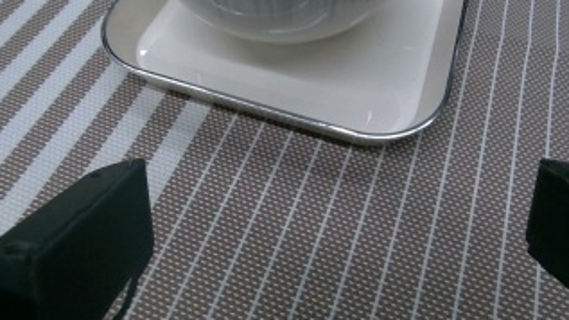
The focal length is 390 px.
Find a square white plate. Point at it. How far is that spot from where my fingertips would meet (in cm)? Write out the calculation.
Where the fingertips would meet: pixel (335, 166), depth ~ 11.2 cm
Square white plate: pixel (329, 81), depth ~ 17.5 cm
Ahead = object depth - fingertip depth = 17.5 - 11.2 = 6.3 cm
Right of the fingertips ~ 0.2 cm
Down from the fingertips ~ -3.4 cm
Distance = sqrt(ahead**2 + right**2 + down**2) = sqrt(6.3**2 + 0.2**2 + (-3.4)**2) = 7.2 cm
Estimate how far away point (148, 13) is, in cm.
19.1
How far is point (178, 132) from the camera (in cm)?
16.5
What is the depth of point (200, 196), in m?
0.150
